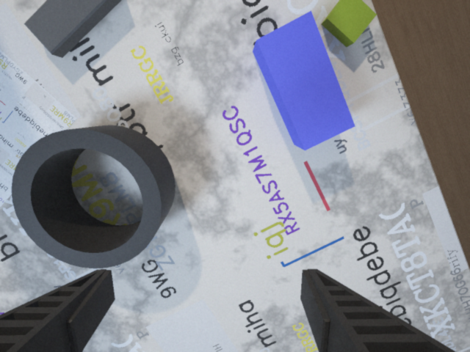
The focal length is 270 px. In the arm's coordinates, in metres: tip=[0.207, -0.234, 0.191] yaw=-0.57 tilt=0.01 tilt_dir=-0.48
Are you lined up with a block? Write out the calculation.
Block: pixel (303, 82)
Where the gripper would land: (221, 182)
Error right in the picture ≈ 0.059 m
Error up in the picture ≈ 0.079 m
Picture right, in the arm's axes = (cos(yaw), sin(yaw)) = (cos(-0.57), sin(-0.57)) = (0.842, -0.540)
Picture up, in the arm's axes = (-sin(yaw), cos(yaw)) = (0.540, 0.842)
Move = error right × picture right + error up × picture up = 0.059 × (0.842, -0.540) + 0.079 × (0.540, 0.842) = (0.092, 0.035) m
New position = tip + move = (0.207, -0.234) + (0.092, 0.035) = (0.299, -0.199) m
Length of the move = √(0.092² + 0.035²) = 0.098 m
Lined up (within 0.02 m)? 0.098 ≥ 0.02, so no
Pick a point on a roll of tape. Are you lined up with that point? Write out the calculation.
Roll of tape: pixel (62, 210)
Where the gripper would land: (221, 182)
Error right in the picture ≈ -0.125 m
Error up in the picture ≈ -0.016 m
Picture right, in the arm's axes = (cos(yaw), sin(yaw)) = (cos(-0.57), sin(-0.57)) = (0.842, -0.540)
Picture up, in the arm's axes = (-sin(yaw), cos(yaw)) = (0.540, 0.842)
Move = error right × picture right + error up × picture up = -0.125 × (0.842, -0.540) + (-0.016) × (0.540, 0.842) = (-0.114, 0.054) m
New position = tip + move = (0.207, -0.234) + (-0.114, 0.054) = (0.093, -0.180) m
Length of the move = √((-0.114)² + 0.054²) = 0.126 m
Lined up (within 0.02 m)? 0.126 ≥ 0.02, so no
